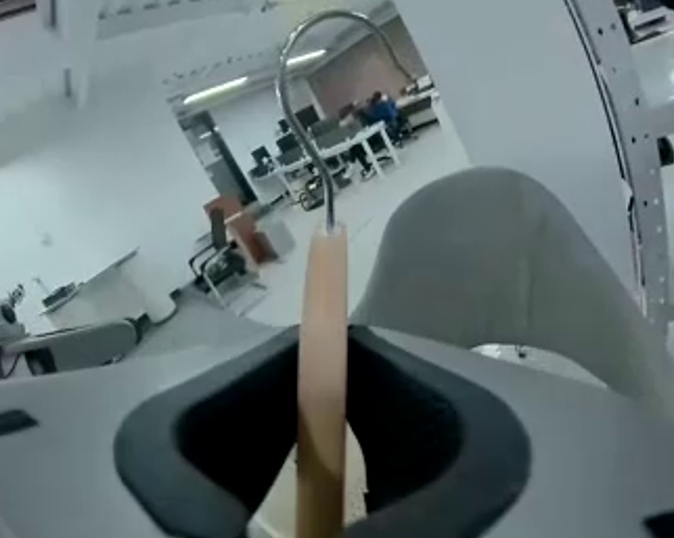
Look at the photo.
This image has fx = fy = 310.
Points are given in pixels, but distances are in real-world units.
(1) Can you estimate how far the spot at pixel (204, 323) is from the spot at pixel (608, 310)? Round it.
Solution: ~9 feet
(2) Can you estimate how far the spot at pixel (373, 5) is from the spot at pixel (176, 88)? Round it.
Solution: ~12 feet
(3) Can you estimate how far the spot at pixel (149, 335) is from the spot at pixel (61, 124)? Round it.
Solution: ~8 feet
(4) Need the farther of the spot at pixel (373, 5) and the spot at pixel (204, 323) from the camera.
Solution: That's the spot at pixel (373, 5).
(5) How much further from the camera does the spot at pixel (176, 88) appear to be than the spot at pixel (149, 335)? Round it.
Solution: 2 feet farther.
